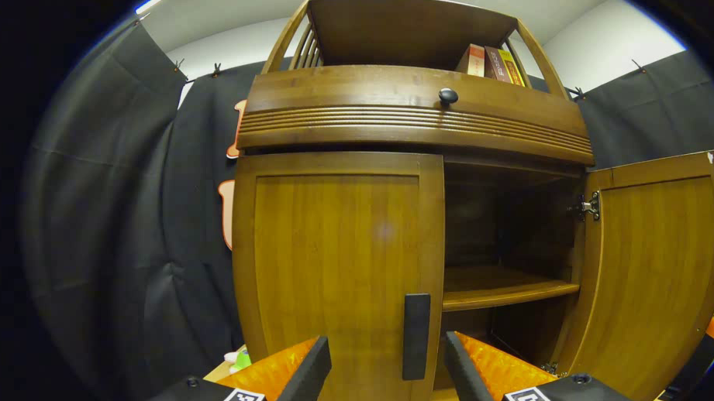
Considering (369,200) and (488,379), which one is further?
(369,200)

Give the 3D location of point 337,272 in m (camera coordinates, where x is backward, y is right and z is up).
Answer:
(-0.297, -0.026, -0.101)

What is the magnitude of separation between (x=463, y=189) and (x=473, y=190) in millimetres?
28

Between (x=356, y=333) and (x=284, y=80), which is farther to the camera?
(x=284, y=80)

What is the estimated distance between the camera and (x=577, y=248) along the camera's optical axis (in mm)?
296

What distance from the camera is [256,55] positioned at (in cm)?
103.2

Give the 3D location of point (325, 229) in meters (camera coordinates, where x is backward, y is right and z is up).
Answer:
(-0.302, -0.040, -0.040)

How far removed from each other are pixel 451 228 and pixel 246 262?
1.661 ft

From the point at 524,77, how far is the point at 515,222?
43.8cm

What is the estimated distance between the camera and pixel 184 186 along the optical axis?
827 millimetres

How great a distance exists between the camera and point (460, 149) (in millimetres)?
300

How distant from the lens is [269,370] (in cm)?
9.0

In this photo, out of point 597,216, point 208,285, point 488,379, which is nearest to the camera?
point 488,379

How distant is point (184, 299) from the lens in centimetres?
72.3

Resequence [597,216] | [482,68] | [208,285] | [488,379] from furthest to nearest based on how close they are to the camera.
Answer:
[208,285] → [482,68] → [597,216] → [488,379]

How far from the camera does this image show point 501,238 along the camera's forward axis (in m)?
0.594

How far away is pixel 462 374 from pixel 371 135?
28.8 cm

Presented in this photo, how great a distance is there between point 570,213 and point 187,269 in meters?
1.177

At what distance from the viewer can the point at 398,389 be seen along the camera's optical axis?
27.2cm

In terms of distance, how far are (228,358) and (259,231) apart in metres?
0.590

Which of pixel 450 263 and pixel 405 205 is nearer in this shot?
pixel 405 205

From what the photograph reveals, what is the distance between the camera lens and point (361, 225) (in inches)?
11.88

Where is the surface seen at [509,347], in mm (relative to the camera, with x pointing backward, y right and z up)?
(-459, 404, -445)
